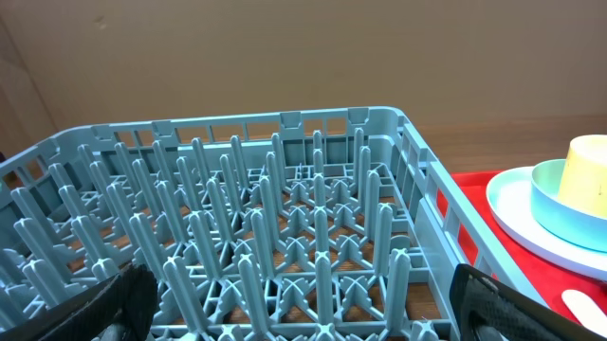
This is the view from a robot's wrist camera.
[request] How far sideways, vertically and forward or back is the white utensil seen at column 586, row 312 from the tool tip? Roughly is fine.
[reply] Right by 224mm; down by 134mm; forward by 98mm
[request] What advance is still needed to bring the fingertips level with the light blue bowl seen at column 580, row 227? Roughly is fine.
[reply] Approximately 166mm
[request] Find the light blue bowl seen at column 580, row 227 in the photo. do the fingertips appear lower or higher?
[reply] Lower
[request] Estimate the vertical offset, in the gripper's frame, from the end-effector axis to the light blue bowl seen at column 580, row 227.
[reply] Down by 103mm
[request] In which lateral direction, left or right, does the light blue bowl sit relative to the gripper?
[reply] Right
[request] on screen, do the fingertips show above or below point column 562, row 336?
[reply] Above
